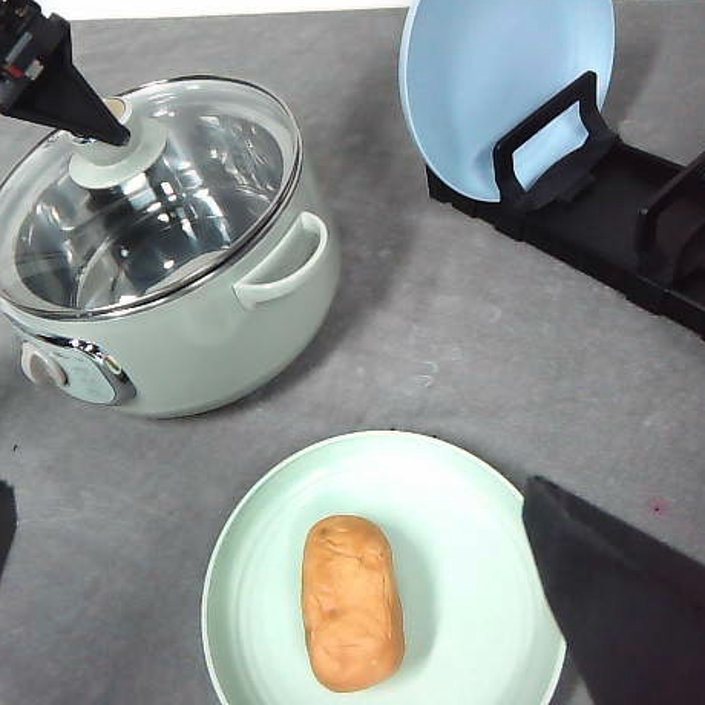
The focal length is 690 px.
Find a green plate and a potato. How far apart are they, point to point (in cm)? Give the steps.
Green plate: at (486, 644), depth ≈ 37.0 cm
Potato: at (353, 609), depth ≈ 35.5 cm
Difference across the image ≈ 7.6 cm
Depth difference = 37.0 - 35.5 = 1.5 cm
Straight-line distance = sqrt(difference across the image^2 + depth difference^2) = sqrt(7.6^2 + 1.5^2) = 7.7 cm
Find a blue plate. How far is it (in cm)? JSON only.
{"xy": [495, 39], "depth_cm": 51.9}
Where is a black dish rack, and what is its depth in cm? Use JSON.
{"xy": [645, 222], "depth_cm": 43.6}
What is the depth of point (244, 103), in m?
0.53
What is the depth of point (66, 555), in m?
0.48
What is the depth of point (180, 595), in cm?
44.1
